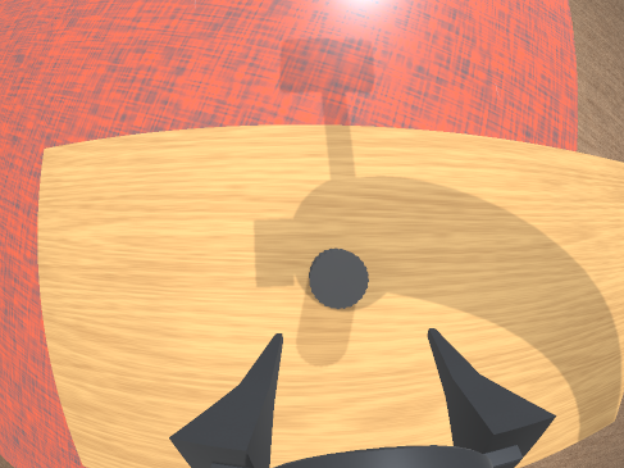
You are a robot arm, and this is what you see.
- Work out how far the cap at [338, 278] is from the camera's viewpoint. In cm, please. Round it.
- The cap at [338, 278] sits about 17 centimeters away.
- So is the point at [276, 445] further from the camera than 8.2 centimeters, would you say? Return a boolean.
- true
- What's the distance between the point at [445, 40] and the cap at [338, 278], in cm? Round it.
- Looks like 20 centimeters.
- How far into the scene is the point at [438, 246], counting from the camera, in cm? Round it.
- The depth is 20 centimeters.
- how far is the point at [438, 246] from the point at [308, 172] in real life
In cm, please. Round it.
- That's roughly 10 centimeters.
